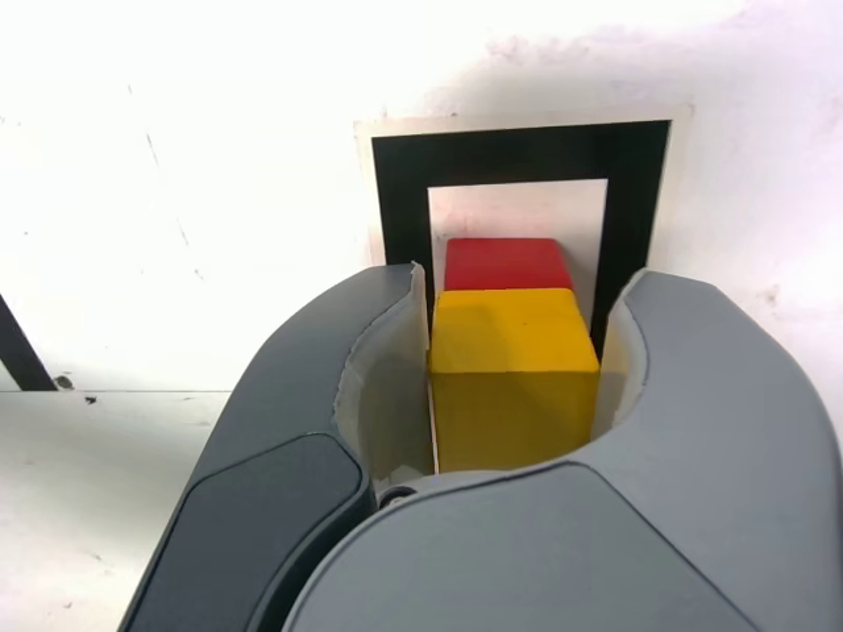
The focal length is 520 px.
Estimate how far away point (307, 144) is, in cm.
17.6
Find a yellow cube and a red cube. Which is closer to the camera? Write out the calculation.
Yellow cube: pixel (514, 361), depth ≈ 12.1 cm
Red cube: pixel (478, 263), depth ≈ 17.0 cm
Comparison: 12.1 < 17.0
Closer: yellow cube
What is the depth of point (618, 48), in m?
0.15
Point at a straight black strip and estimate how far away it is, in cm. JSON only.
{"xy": [19, 356], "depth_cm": 23.8}
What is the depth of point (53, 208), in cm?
19.7
